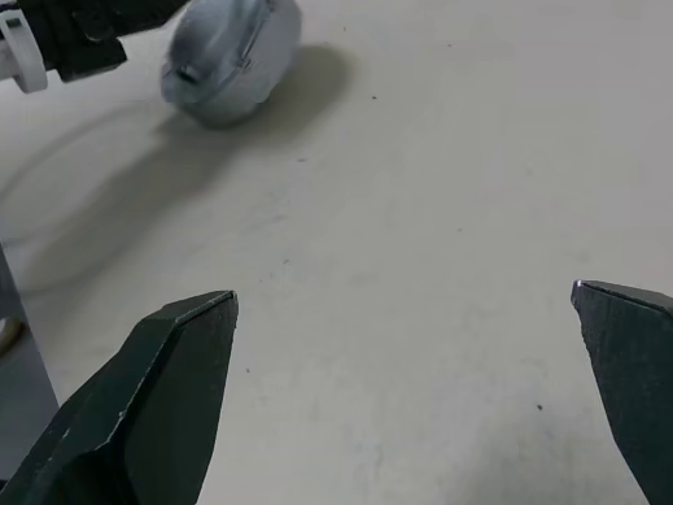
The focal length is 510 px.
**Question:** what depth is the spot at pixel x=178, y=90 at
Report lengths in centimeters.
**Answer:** 26.5 centimeters.

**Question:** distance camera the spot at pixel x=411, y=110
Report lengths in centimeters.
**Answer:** 24.5 centimeters.

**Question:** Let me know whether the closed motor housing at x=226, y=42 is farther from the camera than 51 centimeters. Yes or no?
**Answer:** No.

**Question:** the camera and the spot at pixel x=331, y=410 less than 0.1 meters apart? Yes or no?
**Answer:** No.

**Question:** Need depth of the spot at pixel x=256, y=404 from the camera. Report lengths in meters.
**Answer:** 0.174 meters.

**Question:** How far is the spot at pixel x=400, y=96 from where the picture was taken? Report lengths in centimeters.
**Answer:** 25.4 centimeters.

